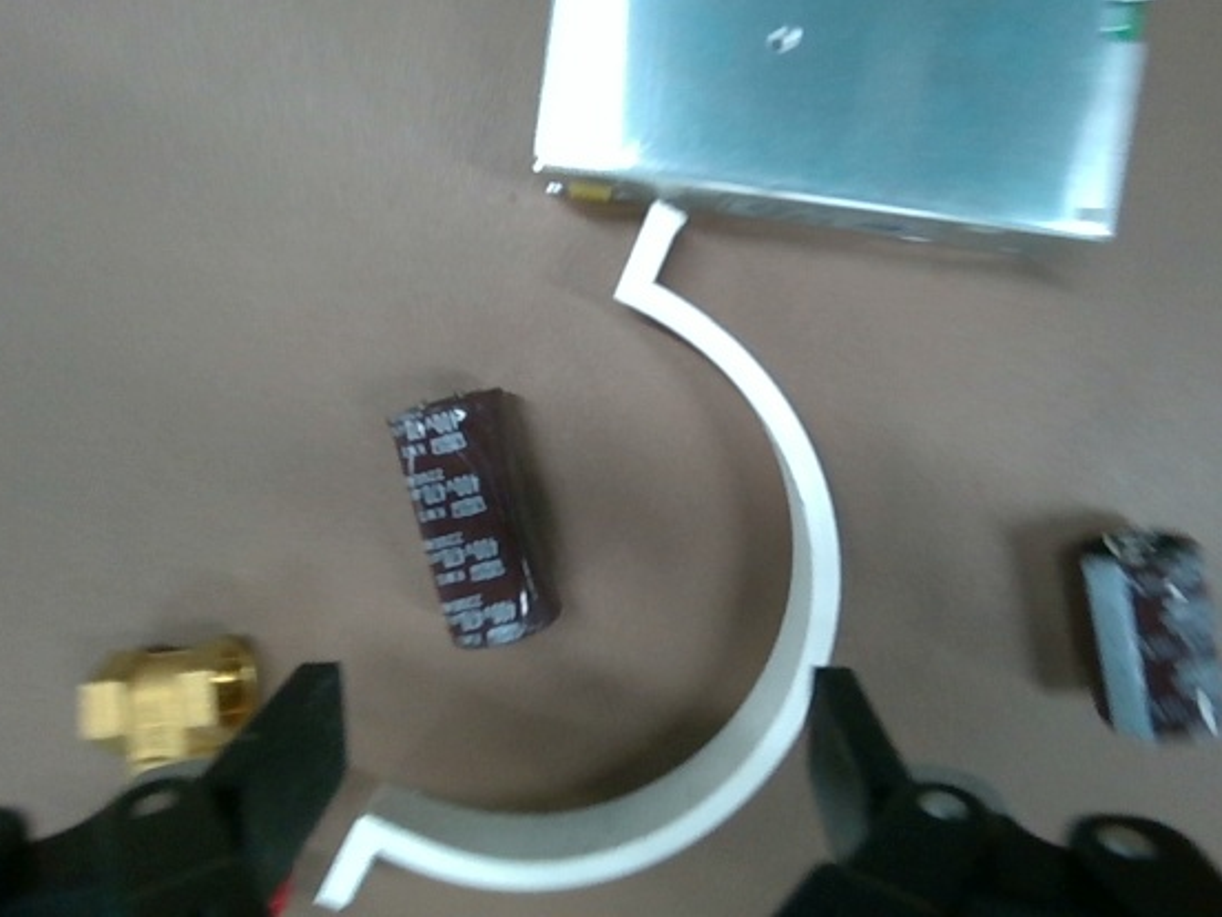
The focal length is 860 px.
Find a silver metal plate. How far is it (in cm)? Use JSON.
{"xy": [868, 32], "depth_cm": 18.8}
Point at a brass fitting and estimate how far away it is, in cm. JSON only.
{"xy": [171, 701], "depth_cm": 21.9}
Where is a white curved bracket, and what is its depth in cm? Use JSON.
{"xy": [804, 561], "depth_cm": 22.1}
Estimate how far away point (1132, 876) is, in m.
0.09
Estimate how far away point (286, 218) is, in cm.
22.9
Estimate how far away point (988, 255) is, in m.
0.23
